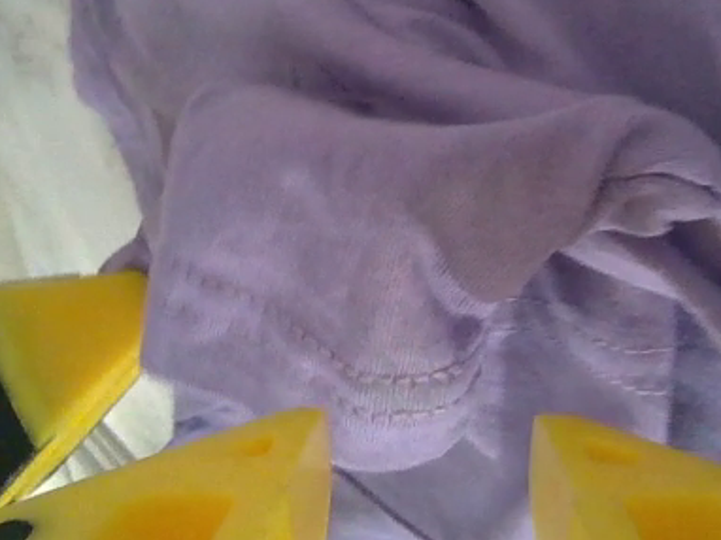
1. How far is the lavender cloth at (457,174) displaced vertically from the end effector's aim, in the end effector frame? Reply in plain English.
From the hand camera's perspective, the lavender cloth at (457,174) is offset from the gripper centerline by 2.5cm up.
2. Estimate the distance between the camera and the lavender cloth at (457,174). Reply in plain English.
As far as I can tell, the lavender cloth at (457,174) is 10.7cm from the camera.
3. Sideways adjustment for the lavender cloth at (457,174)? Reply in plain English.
The lateral move that lines the hand up with the lavender cloth at (457,174) is 0.4cm right.
